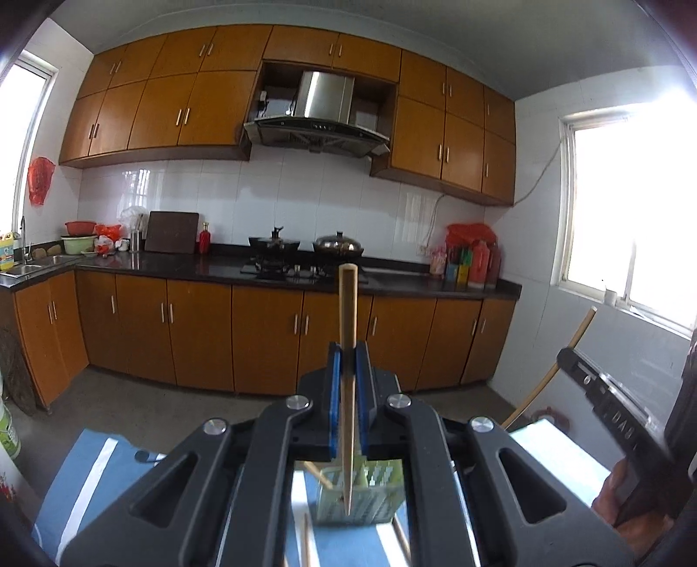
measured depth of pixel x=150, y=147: 1.1 m
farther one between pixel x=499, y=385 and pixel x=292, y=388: Pixel x=499, y=385
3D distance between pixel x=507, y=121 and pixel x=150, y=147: 2.6 m
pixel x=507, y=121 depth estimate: 1.6 m
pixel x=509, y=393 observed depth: 1.6 m
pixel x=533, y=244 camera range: 1.6 m
